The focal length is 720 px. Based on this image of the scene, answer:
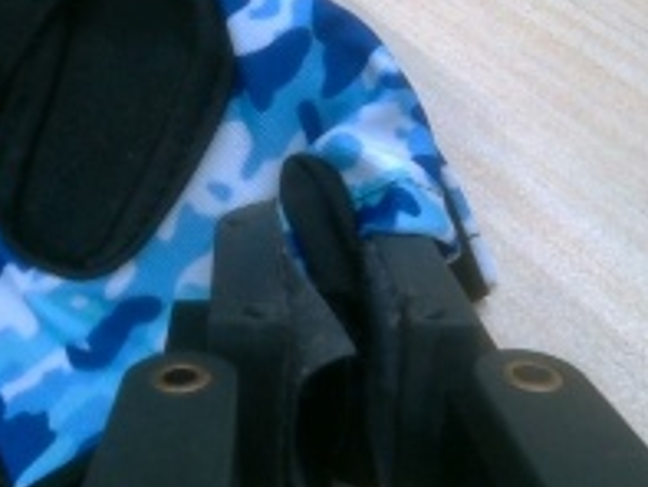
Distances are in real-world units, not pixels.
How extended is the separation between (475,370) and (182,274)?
42 mm

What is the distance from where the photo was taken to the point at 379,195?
89mm

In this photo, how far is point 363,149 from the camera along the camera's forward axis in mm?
91

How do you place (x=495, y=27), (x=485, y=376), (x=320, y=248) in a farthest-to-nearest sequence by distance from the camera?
1. (x=495, y=27)
2. (x=320, y=248)
3. (x=485, y=376)

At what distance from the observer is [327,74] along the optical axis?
92 mm

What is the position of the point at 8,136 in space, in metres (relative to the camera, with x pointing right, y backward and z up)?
(-0.046, -0.100, 0.016)

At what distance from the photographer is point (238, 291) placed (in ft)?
0.239

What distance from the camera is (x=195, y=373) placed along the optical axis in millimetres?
65

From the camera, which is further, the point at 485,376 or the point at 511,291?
the point at 511,291

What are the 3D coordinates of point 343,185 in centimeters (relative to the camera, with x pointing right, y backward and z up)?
(0.2, -9.1, 0.7)

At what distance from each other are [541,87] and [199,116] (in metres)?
0.064

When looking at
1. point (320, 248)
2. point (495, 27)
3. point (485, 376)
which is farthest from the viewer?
point (495, 27)

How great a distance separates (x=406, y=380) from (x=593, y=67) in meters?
0.078

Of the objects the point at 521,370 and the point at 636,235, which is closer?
the point at 521,370

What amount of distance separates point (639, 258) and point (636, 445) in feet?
0.189

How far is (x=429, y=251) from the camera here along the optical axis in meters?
0.083

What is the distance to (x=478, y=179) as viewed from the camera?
121mm

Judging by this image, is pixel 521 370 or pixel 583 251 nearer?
pixel 521 370

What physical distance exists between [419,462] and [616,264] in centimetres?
5.5

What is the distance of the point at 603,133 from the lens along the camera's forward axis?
0.121 metres

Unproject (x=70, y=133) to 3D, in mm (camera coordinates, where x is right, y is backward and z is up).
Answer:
(-36, -98, 16)

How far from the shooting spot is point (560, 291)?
0.371 ft

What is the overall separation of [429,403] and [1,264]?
6.5 cm
